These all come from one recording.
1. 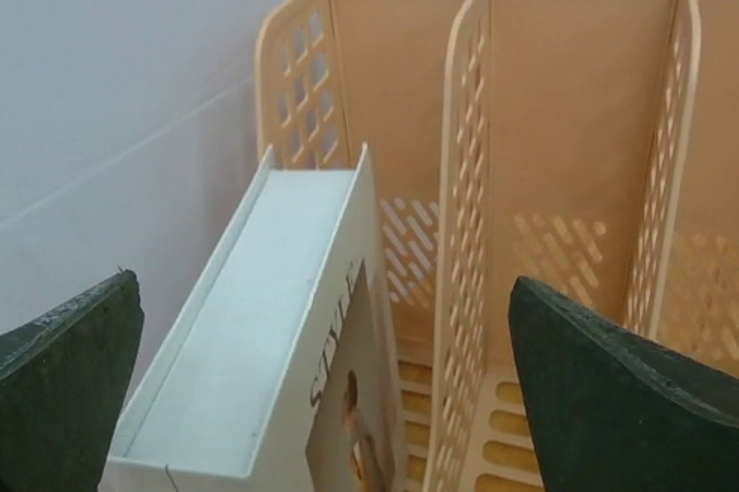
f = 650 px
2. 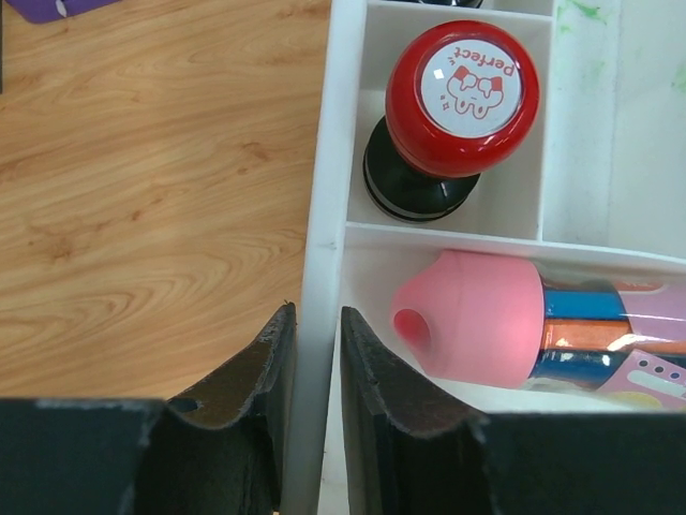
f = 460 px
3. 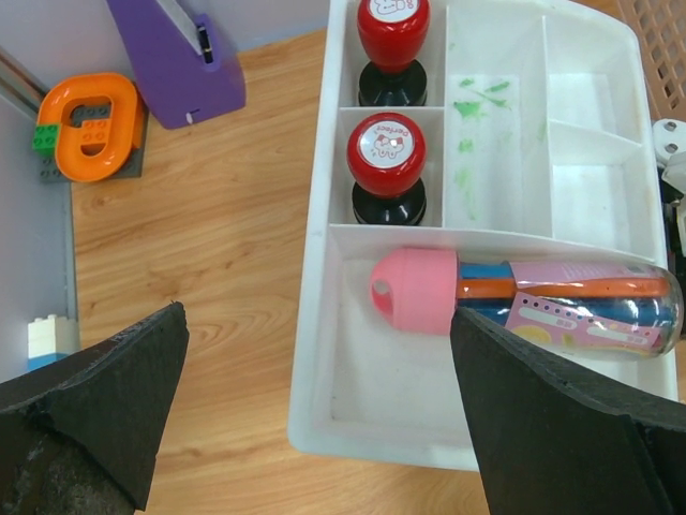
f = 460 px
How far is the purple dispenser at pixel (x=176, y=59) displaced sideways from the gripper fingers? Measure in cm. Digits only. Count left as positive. +15.0
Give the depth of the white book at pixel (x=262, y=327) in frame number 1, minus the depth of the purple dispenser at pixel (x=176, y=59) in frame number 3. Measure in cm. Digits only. -27.9
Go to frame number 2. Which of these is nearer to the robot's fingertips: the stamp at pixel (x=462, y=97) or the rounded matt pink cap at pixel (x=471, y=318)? rounded matt pink cap
